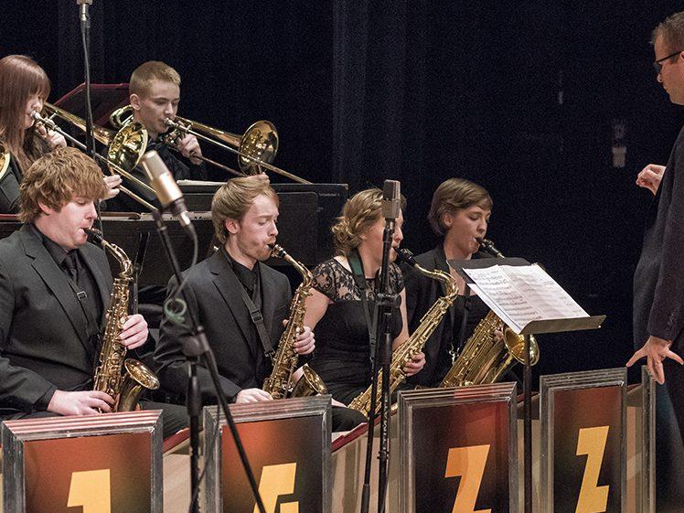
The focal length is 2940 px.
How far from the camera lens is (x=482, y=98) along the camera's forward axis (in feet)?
46.9

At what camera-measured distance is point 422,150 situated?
14.4 meters

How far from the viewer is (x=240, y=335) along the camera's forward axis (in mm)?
9791

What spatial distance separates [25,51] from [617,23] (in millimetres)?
3407

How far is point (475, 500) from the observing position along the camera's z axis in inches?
351

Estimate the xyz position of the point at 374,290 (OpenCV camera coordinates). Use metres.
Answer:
(0.12, 0.12, 10.65)

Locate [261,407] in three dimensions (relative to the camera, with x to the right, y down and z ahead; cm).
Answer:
(-22, 41, 790)

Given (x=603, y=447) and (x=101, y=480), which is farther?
(x=603, y=447)

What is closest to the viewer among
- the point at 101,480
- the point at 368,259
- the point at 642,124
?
the point at 101,480

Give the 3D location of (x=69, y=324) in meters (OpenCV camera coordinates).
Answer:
(-0.81, 0.20, 8.78)

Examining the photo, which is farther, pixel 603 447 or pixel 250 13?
pixel 250 13

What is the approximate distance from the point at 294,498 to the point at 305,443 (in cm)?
17

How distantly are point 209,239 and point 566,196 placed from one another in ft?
11.3

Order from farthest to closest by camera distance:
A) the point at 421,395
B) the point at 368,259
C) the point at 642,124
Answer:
the point at 642,124 > the point at 368,259 > the point at 421,395

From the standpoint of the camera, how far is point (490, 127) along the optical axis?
1427cm

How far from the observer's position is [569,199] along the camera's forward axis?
46.2 ft

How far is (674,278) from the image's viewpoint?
8.47 metres

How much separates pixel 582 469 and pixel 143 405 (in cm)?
147

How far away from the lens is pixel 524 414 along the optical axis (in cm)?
934

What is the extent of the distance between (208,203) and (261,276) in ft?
4.08

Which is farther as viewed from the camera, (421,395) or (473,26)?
(473,26)

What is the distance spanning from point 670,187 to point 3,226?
2.40 meters

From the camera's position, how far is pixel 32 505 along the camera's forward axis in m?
7.08
